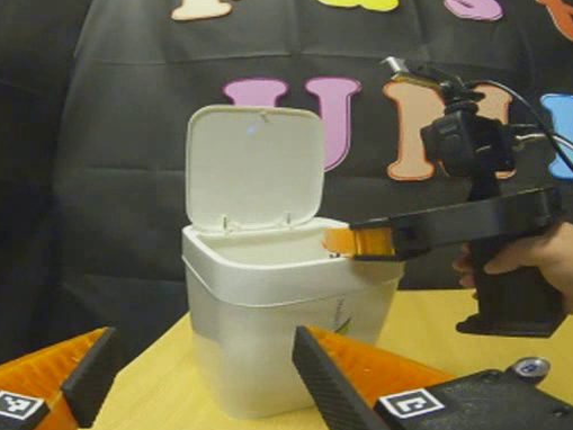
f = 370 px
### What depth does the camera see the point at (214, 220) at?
0.445m

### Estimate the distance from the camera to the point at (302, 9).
0.785m

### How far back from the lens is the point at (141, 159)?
0.815m

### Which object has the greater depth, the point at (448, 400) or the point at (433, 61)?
the point at (433, 61)

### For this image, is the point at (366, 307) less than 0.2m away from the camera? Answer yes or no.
no

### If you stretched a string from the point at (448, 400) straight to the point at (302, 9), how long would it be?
0.967m

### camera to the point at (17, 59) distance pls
0.554m

